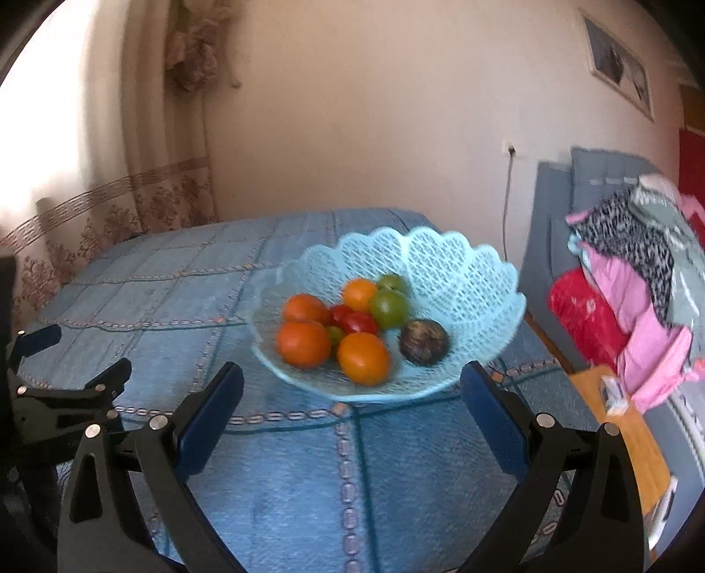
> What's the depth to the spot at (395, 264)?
0.297m.
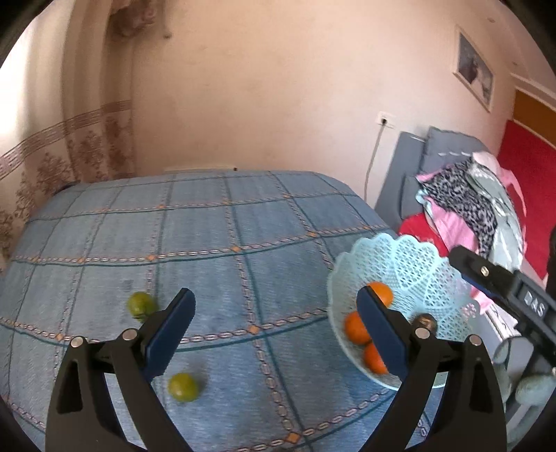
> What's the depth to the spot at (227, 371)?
0.175m.
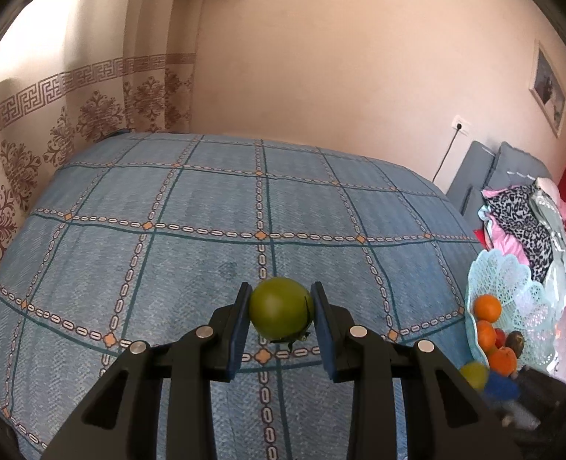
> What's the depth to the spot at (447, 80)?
0.808m.
